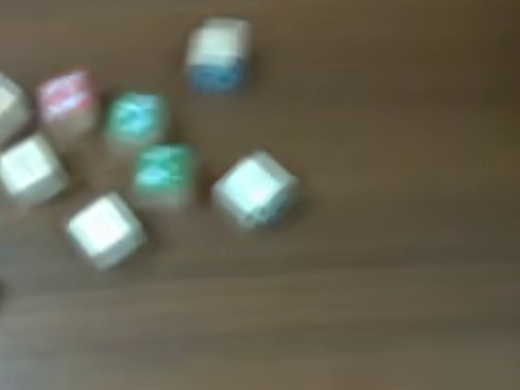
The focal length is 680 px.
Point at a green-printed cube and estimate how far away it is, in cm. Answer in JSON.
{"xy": [166, 164], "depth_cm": 44.1}
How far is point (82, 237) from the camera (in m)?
0.425
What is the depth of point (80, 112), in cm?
46.0
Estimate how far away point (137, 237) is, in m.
0.439
